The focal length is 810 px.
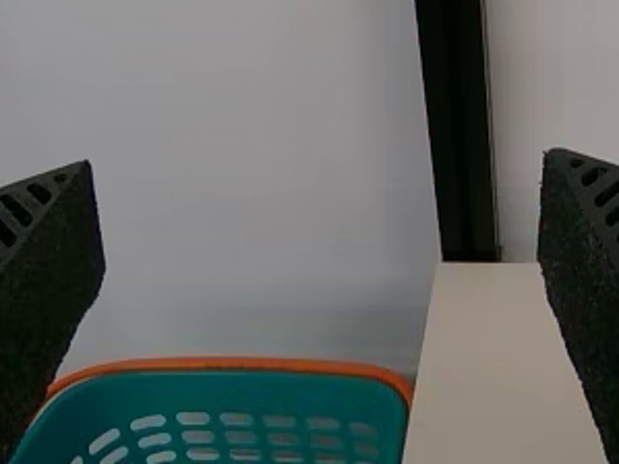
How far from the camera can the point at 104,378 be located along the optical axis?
1.995 ft

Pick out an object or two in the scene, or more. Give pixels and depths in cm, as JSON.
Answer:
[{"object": "basket", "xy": [230, 367], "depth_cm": 61.0}]

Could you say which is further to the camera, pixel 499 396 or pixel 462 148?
pixel 462 148

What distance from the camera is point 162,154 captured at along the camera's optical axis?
65.9cm

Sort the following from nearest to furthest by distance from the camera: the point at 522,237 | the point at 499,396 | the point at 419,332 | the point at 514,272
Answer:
the point at 499,396, the point at 514,272, the point at 522,237, the point at 419,332

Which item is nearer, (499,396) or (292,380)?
(499,396)

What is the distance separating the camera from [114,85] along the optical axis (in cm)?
62.8

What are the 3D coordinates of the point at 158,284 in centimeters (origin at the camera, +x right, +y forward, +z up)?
(-13.5, 75.5, -4.7)

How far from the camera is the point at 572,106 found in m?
0.56

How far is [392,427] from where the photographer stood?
0.59 m

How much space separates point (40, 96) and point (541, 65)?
0.39 m

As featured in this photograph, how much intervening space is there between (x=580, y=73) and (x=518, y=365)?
0.21m

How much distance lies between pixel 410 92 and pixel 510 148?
8.7 centimetres

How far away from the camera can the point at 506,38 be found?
541mm

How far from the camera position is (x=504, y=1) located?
525 mm

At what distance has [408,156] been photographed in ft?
2.00

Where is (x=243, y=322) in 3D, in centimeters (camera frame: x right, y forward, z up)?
(-5.9, 76.0, -8.1)

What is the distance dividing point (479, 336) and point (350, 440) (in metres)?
0.16
